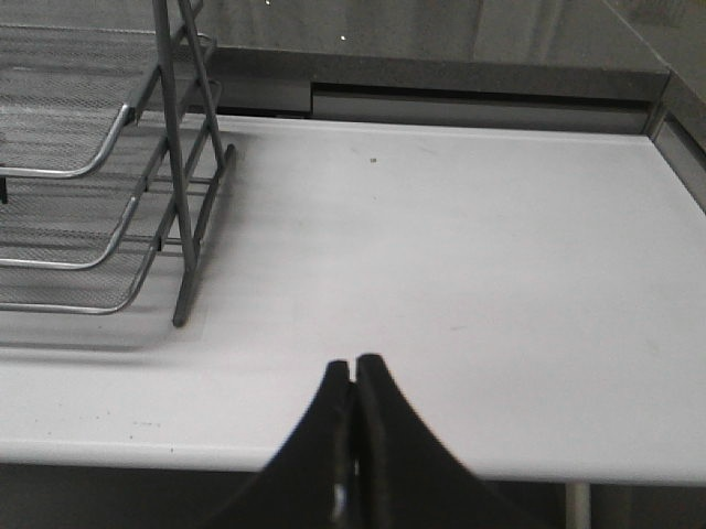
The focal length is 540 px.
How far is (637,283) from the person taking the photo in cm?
54.0

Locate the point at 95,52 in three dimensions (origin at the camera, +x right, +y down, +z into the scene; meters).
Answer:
(-0.227, -0.179, 0.490)

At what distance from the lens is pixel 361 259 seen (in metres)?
0.546

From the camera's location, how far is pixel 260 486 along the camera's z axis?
6.9cm

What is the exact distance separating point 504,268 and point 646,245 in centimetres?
16.8

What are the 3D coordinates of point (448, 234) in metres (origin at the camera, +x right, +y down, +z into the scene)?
(0.106, -0.019, 0.583)

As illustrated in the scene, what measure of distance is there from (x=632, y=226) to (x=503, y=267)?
17.4 centimetres

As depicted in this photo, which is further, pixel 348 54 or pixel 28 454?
pixel 348 54

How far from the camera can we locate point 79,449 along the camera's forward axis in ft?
1.280

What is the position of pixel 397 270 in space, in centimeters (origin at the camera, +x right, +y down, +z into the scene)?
(4.8, 1.9, 53.8)

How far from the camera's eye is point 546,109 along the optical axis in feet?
2.390

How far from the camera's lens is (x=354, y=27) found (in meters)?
0.739

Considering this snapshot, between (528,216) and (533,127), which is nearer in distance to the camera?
(528,216)

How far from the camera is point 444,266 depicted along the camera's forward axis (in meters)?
0.545

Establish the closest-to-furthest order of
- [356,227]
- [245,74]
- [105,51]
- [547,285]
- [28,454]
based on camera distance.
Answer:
[28,454] < [105,51] < [547,285] < [356,227] < [245,74]

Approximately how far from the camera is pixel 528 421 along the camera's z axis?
0.422 meters

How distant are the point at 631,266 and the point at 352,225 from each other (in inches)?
11.39

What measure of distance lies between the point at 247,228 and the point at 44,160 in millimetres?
232

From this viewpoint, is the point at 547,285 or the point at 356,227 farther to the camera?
the point at 356,227

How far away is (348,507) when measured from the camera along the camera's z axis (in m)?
0.066

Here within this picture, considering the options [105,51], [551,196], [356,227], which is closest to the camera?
[105,51]

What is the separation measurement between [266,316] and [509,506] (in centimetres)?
43.4

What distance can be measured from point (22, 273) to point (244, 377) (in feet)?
0.724
